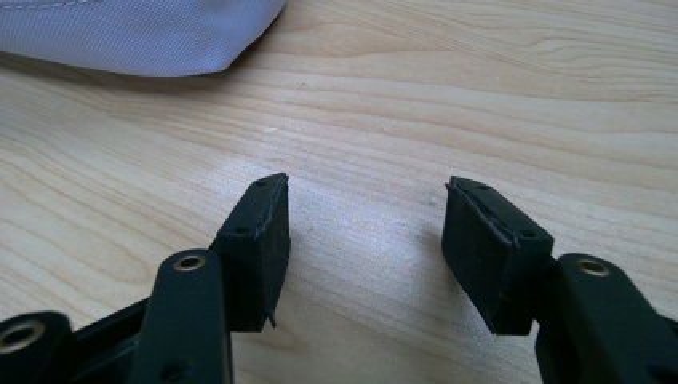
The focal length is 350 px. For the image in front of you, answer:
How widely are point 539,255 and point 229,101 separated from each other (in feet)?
0.390

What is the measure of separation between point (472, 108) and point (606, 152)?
5.1cm

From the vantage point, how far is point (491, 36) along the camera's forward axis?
0.159 metres

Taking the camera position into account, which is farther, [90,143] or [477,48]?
[477,48]

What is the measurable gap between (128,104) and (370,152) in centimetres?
9.7

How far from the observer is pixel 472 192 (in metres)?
0.083

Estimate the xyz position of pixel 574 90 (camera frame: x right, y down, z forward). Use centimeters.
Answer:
(9.8, -4.2, 14.2)

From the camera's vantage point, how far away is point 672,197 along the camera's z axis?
0.386 feet

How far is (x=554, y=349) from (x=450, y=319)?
35mm

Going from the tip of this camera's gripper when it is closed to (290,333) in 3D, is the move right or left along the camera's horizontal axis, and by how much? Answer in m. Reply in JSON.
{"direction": "left", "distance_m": 0.022}

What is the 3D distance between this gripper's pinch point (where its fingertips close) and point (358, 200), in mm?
6

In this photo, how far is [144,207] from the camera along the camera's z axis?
0.375ft

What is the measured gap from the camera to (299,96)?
0.139 m

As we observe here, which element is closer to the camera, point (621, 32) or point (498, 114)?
point (498, 114)

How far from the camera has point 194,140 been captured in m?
0.128

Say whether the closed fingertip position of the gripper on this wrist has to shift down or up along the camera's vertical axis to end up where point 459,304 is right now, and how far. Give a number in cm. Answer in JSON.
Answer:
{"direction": "down", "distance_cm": 2.6}

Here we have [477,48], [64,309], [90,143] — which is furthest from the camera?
[477,48]

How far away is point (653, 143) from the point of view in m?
0.129

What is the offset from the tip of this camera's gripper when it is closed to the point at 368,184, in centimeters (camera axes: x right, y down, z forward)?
(0.1, -0.9, 0.7)

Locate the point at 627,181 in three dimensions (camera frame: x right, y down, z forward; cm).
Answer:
(10.1, -0.3, 12.1)

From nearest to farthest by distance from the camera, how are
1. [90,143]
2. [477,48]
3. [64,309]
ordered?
[64,309] < [90,143] < [477,48]

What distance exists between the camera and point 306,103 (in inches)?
5.42

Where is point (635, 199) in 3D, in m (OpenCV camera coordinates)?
(0.101, 0.003, 0.117)

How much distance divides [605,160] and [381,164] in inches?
3.21

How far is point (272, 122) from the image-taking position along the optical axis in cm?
13.3

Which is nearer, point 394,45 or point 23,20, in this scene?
point 23,20

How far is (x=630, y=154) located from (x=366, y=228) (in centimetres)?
10.2
